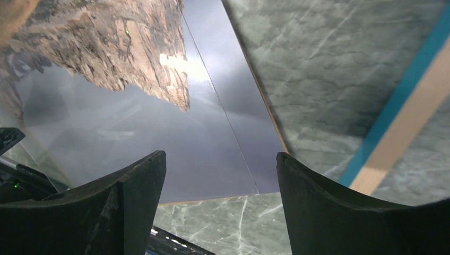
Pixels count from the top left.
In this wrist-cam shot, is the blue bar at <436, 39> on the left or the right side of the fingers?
right

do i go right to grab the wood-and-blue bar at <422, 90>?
yes

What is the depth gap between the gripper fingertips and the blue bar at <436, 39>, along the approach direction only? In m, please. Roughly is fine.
0.03 m

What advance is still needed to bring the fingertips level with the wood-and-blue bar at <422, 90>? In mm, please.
12 mm

